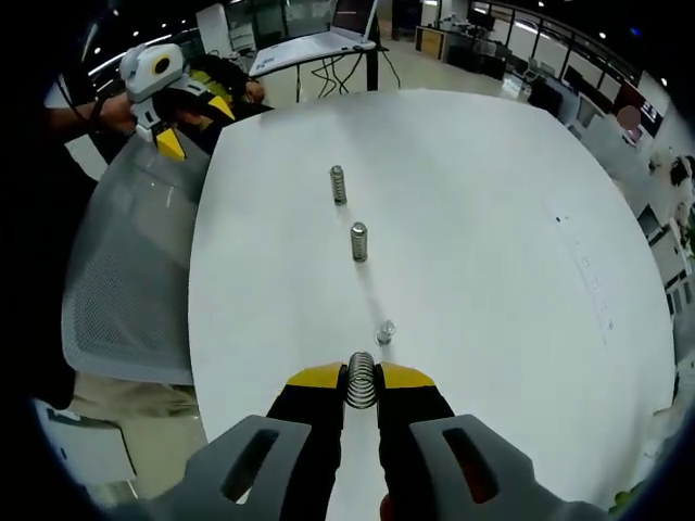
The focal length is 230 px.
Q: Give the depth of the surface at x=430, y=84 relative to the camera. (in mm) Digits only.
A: 2215
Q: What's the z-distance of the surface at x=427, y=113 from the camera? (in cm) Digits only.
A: 41.4
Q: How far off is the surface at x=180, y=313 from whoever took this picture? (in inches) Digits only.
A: 9.8
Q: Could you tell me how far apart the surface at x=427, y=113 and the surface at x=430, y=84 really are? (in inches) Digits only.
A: 112.2
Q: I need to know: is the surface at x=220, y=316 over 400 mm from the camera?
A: no
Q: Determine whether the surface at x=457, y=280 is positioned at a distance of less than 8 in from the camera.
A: no
